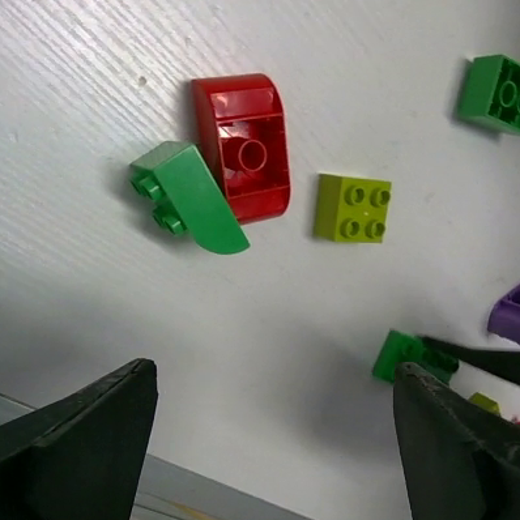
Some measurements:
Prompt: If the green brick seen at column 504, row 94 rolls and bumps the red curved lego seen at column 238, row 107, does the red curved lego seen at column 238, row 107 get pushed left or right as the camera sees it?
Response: left

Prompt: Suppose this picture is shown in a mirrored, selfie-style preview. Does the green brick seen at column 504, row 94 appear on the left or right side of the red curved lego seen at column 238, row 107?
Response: left

